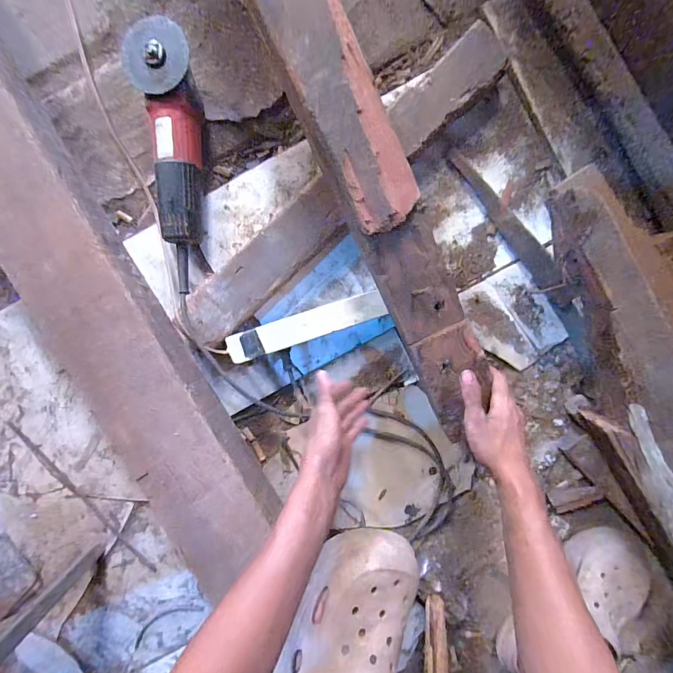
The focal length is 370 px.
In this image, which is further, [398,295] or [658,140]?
[658,140]

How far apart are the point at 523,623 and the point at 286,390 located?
388mm

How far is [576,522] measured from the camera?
1.938ft

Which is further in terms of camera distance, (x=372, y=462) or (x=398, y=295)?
(x=372, y=462)

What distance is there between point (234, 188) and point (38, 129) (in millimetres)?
240

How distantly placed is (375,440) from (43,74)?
73.1cm

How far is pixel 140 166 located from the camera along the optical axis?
553mm

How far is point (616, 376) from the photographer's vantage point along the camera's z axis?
460 mm

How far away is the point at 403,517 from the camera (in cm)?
59.0

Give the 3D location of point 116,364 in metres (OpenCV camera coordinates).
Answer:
(-0.264, 0.034, 0.443)

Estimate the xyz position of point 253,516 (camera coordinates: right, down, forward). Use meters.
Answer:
(-0.099, 0.215, 0.441)

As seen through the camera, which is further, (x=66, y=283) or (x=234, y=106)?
(x=234, y=106)

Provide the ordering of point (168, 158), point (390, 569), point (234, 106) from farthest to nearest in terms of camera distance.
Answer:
point (234, 106) → point (168, 158) → point (390, 569)

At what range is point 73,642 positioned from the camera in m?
0.601

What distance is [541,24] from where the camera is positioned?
51.8 cm

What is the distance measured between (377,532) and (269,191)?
0.493 meters

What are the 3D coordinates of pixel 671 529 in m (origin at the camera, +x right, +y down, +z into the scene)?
(0.432, 0.249, 0.477)

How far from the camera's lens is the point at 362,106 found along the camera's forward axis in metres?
0.383

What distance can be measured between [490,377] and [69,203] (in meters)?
0.558

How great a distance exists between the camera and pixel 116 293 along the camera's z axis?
1.452 ft

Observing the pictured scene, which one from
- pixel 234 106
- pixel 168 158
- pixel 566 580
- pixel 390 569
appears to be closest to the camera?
pixel 566 580

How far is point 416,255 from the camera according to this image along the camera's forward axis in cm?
43.3

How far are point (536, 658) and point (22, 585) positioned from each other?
0.740 m
